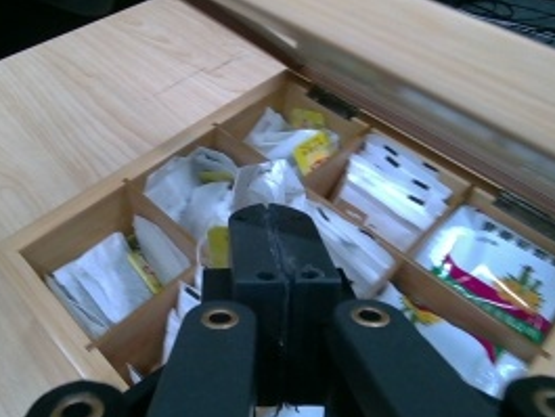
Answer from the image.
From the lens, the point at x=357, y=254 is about 0.23 meters away.
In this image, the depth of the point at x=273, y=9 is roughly 0.08 meters.
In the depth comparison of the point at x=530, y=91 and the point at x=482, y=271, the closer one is the point at x=530, y=91.
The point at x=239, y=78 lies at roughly 0.44 meters from the camera.
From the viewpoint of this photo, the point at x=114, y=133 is 0.38 meters away.
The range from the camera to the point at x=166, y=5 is 0.52 meters.
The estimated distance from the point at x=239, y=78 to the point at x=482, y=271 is 0.29 meters.
